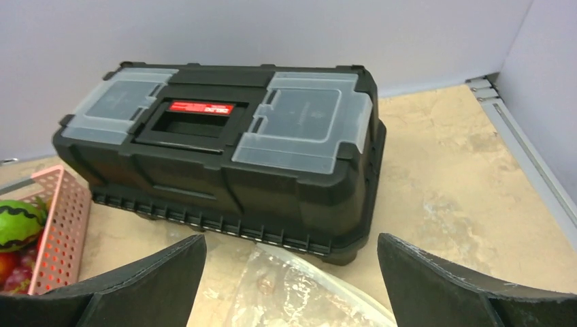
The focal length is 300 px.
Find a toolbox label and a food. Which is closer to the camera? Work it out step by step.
Toolbox label: pixel (181, 105), depth ~ 36.7 cm
Food: pixel (22, 218), depth ~ 46.0 cm
Depths: 36.7 < 46.0
Answer: toolbox label
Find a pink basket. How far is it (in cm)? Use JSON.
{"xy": [56, 268], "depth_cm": 44.5}
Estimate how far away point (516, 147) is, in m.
0.487
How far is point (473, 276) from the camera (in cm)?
8.9
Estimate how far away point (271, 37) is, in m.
0.509
